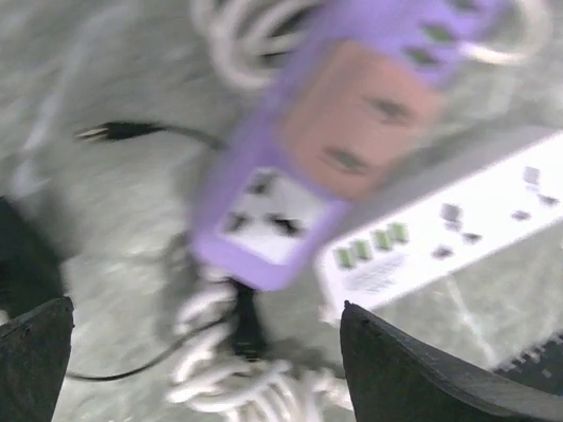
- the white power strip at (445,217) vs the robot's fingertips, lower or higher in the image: higher
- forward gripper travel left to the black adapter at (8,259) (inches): 1.1
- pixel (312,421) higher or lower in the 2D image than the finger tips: lower
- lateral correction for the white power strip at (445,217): right
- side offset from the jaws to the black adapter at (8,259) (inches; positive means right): -3.0
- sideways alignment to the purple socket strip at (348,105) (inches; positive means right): +1.6
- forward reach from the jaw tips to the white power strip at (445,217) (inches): 3.4
